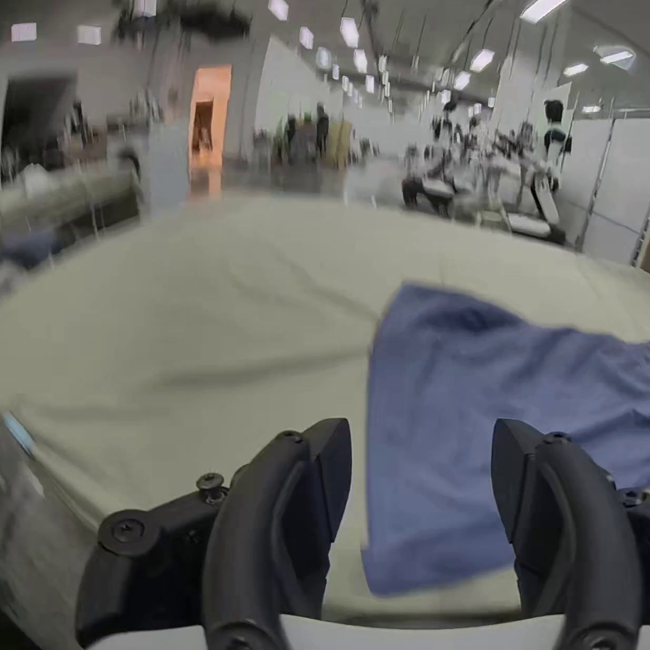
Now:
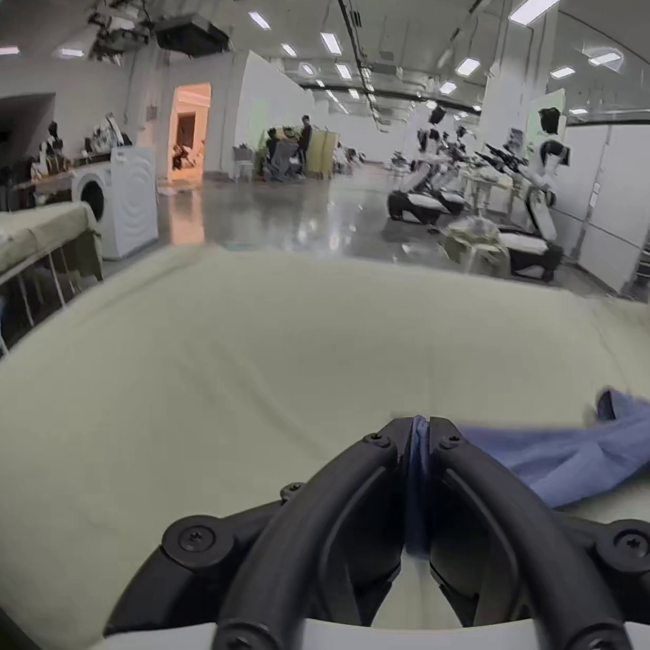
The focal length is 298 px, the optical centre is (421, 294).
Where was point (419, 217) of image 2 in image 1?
[432, 201]
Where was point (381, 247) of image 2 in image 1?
hidden
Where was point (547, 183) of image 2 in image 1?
[550, 168]
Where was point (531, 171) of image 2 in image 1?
[536, 157]
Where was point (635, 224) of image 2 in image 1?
[634, 211]
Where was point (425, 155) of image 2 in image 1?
[438, 143]
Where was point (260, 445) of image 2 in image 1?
[313, 282]
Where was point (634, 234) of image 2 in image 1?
[633, 220]
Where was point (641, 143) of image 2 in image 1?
[642, 135]
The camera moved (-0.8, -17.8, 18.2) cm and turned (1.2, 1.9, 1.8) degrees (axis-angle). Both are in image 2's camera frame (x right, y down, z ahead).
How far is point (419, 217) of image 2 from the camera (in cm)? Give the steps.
Same point in image 1: (432, 201)
Lens distortion: small
Corrected for the turn = (432, 201) rotated by (-1.2, -1.9, -1.8) degrees = (419, 208)
Disparity in y = 208 − 217 = -9 px, too small to triangulate
Estimated depth ≈ 375.1 cm
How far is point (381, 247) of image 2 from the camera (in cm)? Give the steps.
Same point in image 1: hidden, so can't triangulate
Estimated depth ≈ 283.2 cm
